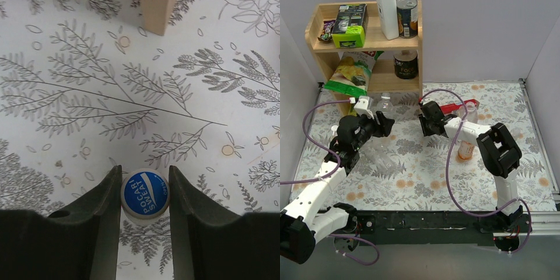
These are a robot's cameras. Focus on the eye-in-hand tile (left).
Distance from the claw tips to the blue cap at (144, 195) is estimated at 1.3 inches.
